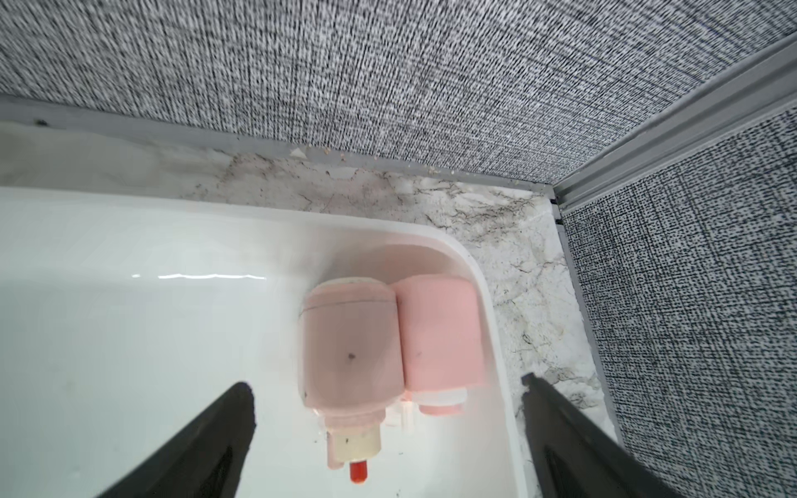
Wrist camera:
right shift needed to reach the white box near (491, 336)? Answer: Yes
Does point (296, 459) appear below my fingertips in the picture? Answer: Yes
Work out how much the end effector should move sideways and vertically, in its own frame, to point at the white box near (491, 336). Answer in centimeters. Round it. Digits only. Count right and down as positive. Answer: [7, 5]
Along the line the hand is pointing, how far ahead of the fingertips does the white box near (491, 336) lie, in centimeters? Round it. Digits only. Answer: 8
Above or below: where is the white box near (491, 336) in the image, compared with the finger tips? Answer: Above
